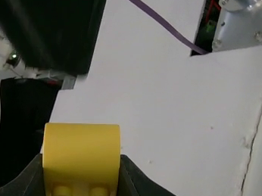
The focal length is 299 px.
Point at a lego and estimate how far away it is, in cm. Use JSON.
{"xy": [82, 162], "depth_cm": 12.0}
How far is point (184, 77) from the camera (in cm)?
45.4
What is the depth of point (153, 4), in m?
0.584
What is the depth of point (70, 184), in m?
0.125
